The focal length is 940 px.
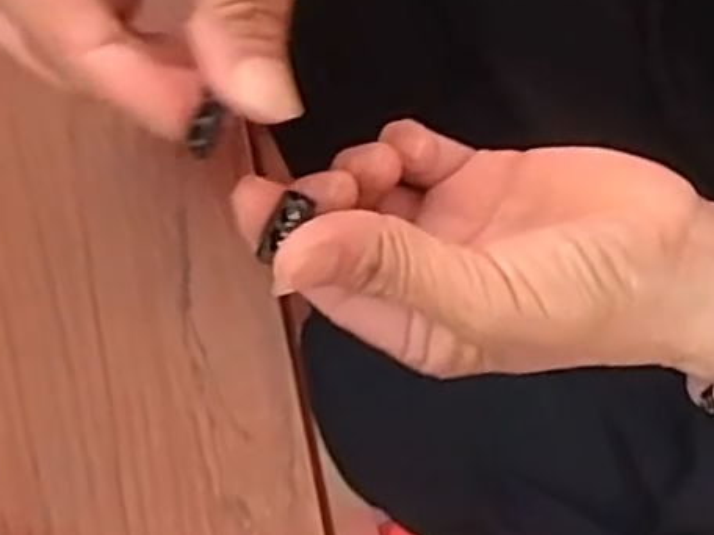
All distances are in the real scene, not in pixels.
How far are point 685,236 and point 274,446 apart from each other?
138 mm

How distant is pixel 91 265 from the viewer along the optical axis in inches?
12.15

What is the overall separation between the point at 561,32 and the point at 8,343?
0.293m

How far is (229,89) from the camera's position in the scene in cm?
22.2

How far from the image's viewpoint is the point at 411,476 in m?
0.412

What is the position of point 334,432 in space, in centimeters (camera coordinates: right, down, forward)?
(-0.7, 6.6, 40.2)

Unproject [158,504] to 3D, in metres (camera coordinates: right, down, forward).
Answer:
(-0.055, 0.068, 0.301)

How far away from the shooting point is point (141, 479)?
0.994ft

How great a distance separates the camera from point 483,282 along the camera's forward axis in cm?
23.9

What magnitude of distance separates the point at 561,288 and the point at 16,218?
17.7cm

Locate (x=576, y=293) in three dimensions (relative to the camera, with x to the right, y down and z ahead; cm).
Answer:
(5.7, 0.7, 23.8)

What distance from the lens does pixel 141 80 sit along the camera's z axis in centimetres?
22.2

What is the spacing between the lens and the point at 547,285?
0.239 meters

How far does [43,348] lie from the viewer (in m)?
0.312

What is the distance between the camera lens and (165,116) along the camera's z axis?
0.223m
